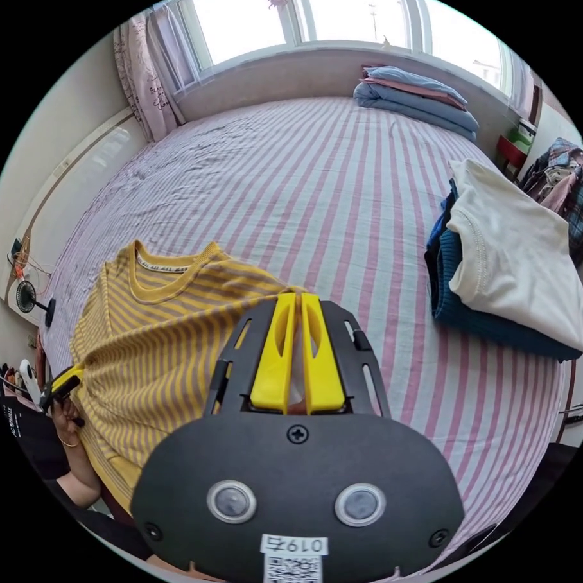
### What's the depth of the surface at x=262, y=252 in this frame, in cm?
32.2

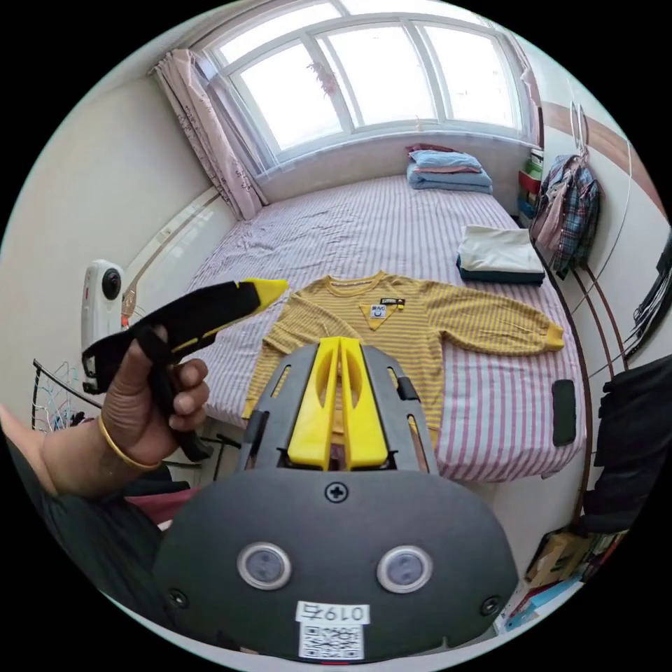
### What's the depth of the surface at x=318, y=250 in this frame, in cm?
126.4

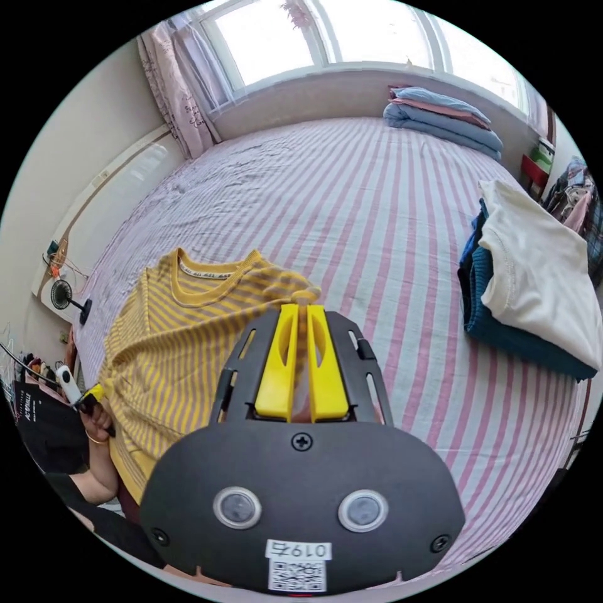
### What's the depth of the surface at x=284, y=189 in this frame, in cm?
47.0

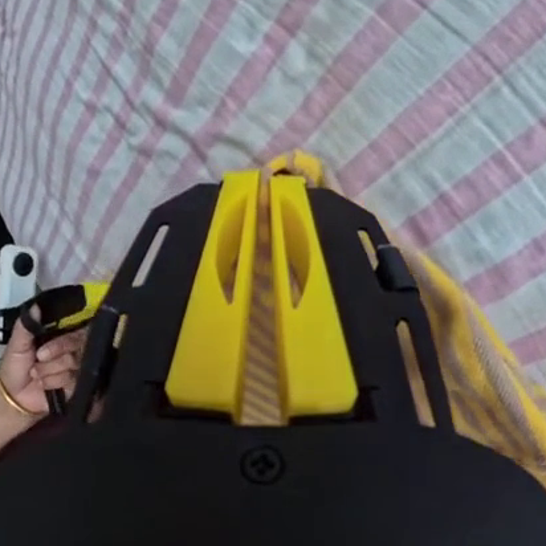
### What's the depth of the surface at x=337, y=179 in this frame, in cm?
19.6

